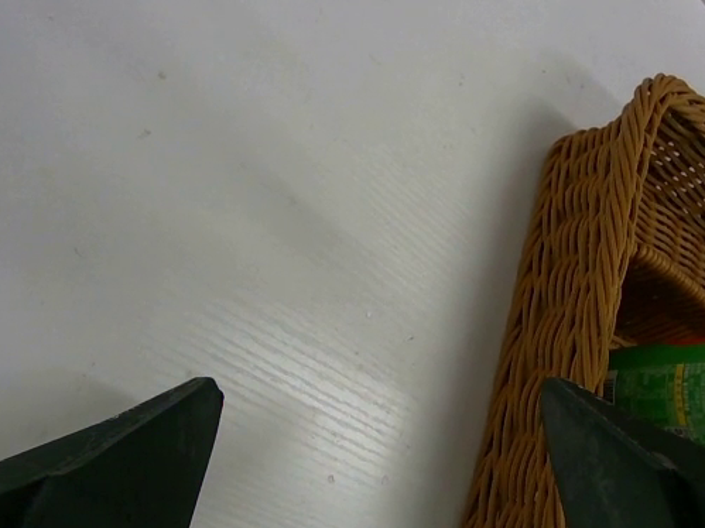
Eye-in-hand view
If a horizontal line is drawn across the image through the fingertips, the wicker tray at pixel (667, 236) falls above it.
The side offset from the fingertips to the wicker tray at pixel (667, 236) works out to 0.17 metres right.
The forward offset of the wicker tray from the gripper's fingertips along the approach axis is 0.18 metres.
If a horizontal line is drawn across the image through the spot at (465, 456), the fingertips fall above it.
